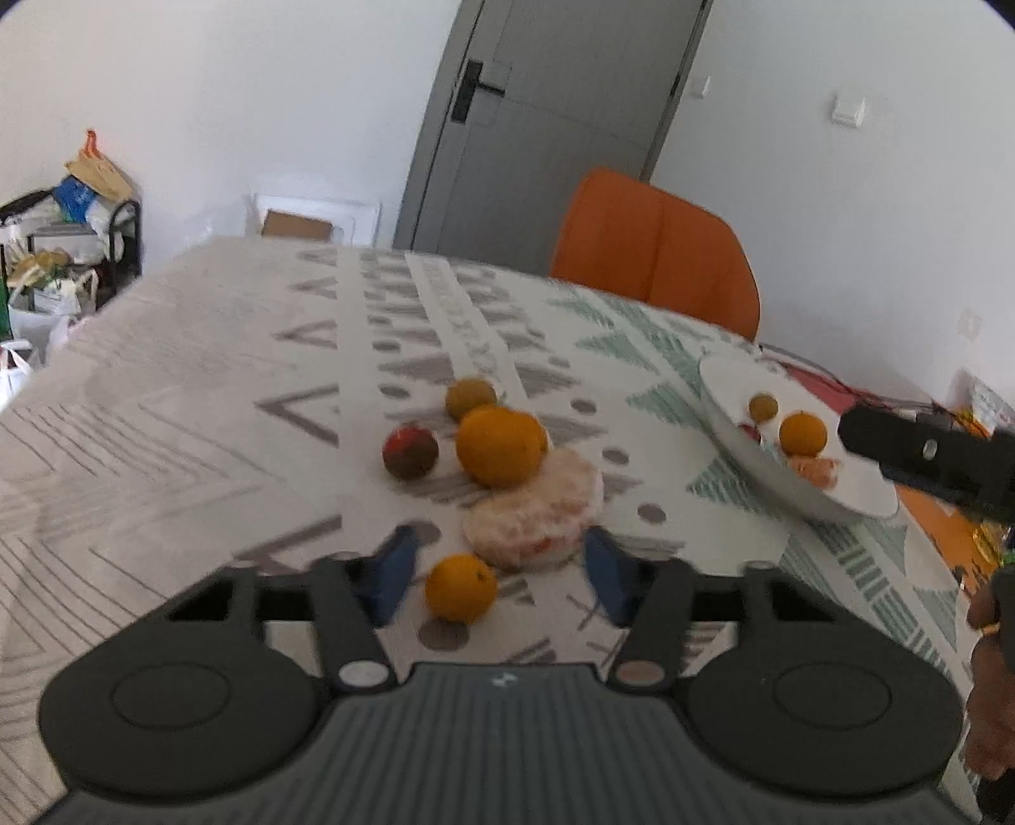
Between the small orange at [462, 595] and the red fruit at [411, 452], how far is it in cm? 7.2
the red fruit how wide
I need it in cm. 2.6
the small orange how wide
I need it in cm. 2.5
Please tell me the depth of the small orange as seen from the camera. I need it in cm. 15.0
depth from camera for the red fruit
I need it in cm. 20.1
